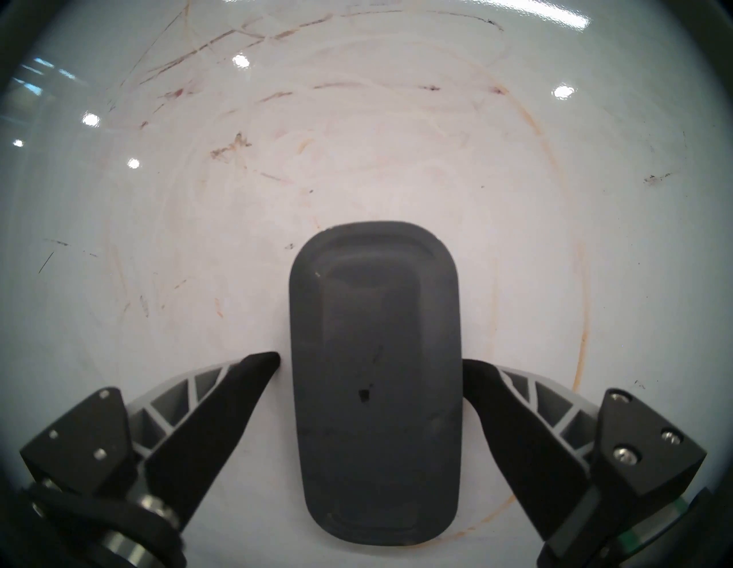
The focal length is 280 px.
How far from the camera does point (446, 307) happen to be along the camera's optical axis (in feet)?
0.299

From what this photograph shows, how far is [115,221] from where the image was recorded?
129 millimetres

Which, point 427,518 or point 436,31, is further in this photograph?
point 436,31

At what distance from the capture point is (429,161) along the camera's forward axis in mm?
114

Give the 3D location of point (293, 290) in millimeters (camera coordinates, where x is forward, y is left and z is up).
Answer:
(95, 24, -3)

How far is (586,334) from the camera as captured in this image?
0.109 meters

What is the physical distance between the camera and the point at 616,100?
4.10 inches

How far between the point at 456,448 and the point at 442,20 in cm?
18.4

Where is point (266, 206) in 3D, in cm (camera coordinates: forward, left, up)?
(12.1, 4.3, 3.3)

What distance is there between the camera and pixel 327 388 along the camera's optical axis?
92 mm

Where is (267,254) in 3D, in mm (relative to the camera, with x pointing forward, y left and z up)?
(121, 43, 12)

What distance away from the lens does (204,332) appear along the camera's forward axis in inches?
4.89

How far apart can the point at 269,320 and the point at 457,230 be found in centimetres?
8.9

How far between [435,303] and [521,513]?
120mm

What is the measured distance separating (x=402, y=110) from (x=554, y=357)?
125 millimetres

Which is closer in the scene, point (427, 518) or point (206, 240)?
point (427, 518)

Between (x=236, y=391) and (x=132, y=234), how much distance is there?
0.106m

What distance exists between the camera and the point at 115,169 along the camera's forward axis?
0.128 meters

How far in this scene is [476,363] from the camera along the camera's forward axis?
9.8 centimetres

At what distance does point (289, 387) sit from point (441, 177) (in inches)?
4.42

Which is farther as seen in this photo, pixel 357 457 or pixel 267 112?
pixel 267 112
